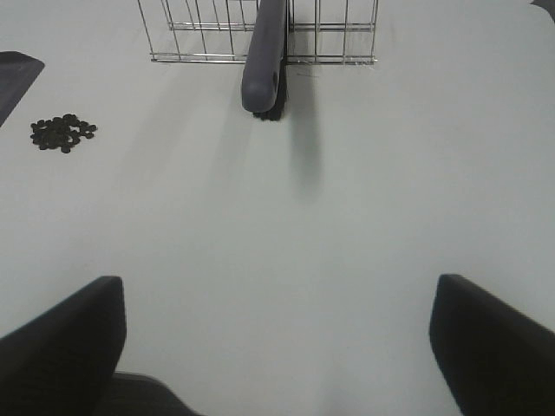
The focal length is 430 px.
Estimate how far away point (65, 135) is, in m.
0.506
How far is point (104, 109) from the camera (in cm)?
53.2
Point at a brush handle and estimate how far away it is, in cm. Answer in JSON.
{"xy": [261, 74], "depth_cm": 33.8}
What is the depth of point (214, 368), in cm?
33.6
